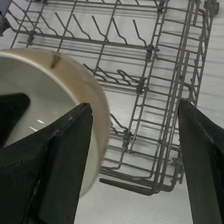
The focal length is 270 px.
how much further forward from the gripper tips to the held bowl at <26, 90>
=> The held bowl at <26, 90>: 5.2cm.
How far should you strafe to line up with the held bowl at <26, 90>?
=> About 9.3cm left.
